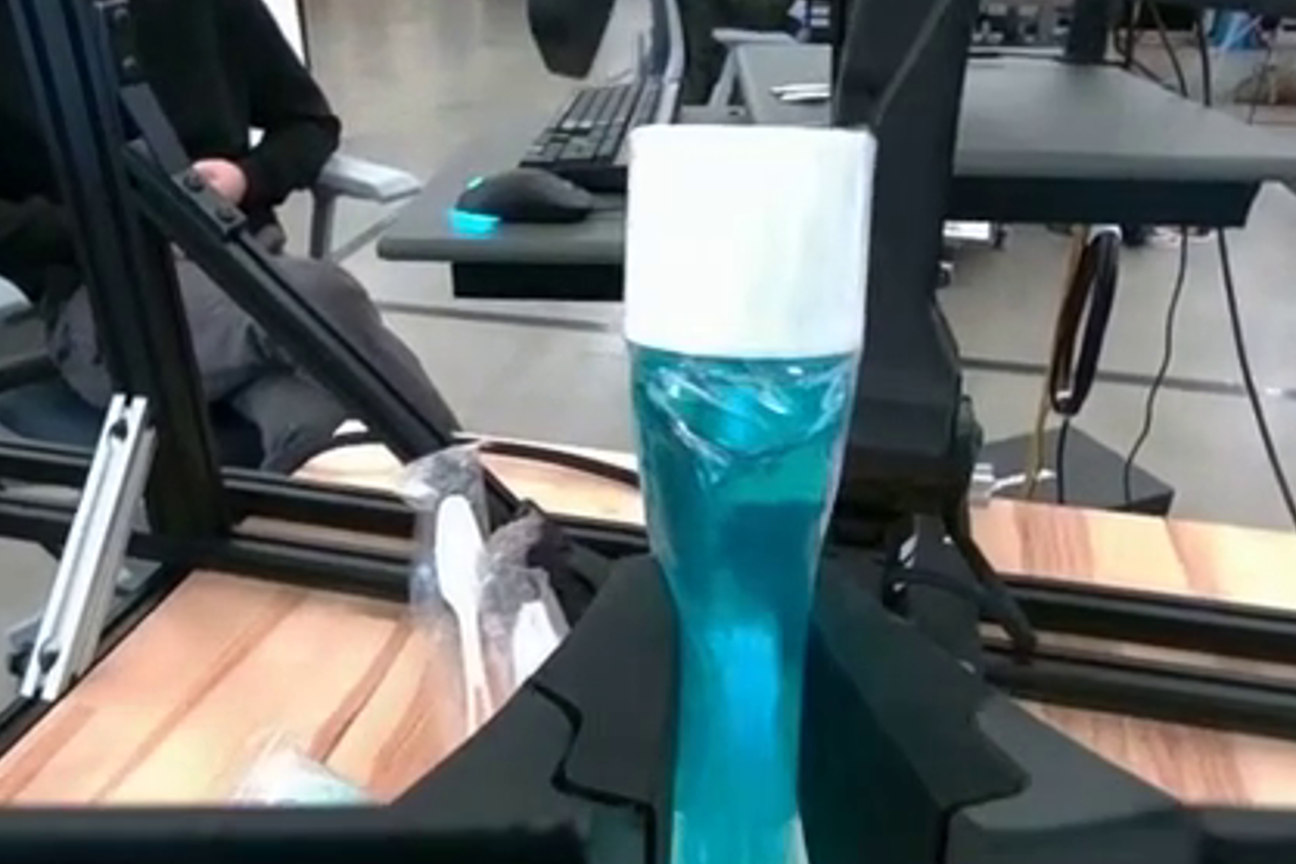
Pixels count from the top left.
estimated width of the white cap (cm) = 2.1
line length the teal toothpaste tube at (735, 458) to the white cap at (750, 234) (cm) = 1.9
